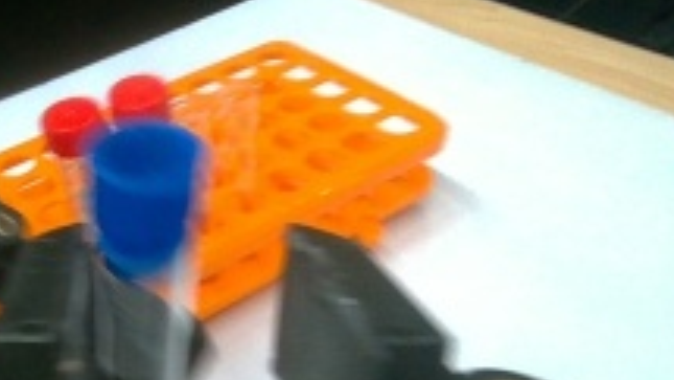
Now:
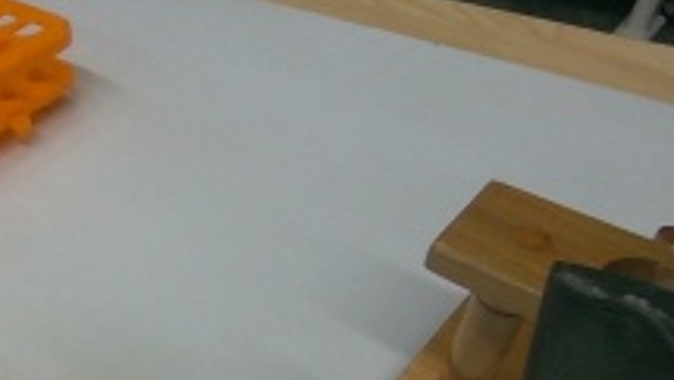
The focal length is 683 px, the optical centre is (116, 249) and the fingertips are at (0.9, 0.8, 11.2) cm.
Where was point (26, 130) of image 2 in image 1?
[371, 237]
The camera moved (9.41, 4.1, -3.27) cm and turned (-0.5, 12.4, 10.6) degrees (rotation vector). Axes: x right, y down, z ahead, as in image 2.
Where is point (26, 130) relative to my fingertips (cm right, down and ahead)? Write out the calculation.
In image 1: (371, 237)
Lens distortion: small
Corrected for the turn = (371, 237) rotated by (0.5, -12.4, -10.6) degrees = (207, 201)
Disparity in x = 207 - 26 = 181 px
Pixels from centre = 207 - 116 = 91 px
Depth = (focal length * move right - pixels from centre * move ahead) / disparity = (683 * 9.41 - 91 * (-3.27)) / 181 = (6427.03 - (-297.57)) / 181 = 6724.6 / 181 = 37.2 cm
Right of the camera = (x - centre x) * depth / focal length = (26 - 116) * 37.2 / 683 = -4.9 cm
Down from the camera = (y - centre y) * depth / focal length = (130 - 249) * 37.2 / 683 = -6.5 cm
From the fingertips = (right, down, depth) - fingertips = (-4.9, -6.5, 37.2) - (0.9, 0.8, 11.2) = (-5.8, -7.3, 26.0) cm
Between the fingers? no
